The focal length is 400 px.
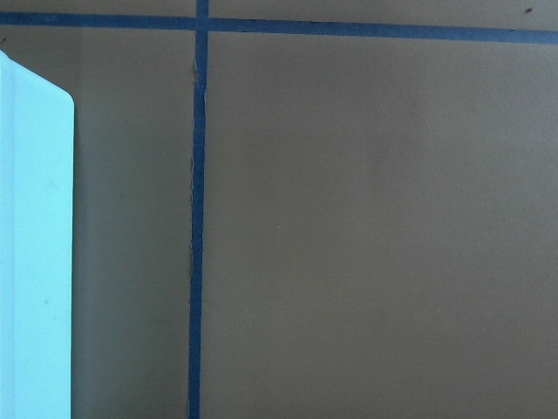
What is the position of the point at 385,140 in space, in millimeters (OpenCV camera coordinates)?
(87, -56, 332)

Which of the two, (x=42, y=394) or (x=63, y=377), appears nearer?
(x=42, y=394)

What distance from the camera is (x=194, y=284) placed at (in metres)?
0.341

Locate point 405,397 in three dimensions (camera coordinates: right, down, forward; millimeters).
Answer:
(109, 164, 350)

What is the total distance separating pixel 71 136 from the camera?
1.041ft

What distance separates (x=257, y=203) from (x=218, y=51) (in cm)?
12.8

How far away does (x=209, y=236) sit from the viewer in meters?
0.338

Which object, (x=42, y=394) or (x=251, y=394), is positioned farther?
(x=251, y=394)

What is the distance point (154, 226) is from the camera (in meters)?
0.337

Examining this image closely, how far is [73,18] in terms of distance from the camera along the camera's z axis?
323 mm

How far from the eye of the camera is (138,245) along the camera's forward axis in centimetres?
33.8

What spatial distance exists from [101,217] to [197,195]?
0.270 ft

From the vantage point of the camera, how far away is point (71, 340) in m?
0.344

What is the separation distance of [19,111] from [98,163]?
9.2 centimetres

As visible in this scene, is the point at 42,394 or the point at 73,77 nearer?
the point at 42,394

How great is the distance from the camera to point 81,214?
336 mm

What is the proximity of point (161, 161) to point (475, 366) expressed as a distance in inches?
12.58

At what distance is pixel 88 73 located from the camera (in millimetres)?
327

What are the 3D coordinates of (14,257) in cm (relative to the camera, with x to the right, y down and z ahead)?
(-16.3, 3.0, 24.7)

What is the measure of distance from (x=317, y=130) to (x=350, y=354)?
7.58 inches

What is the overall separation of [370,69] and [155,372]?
0.312m
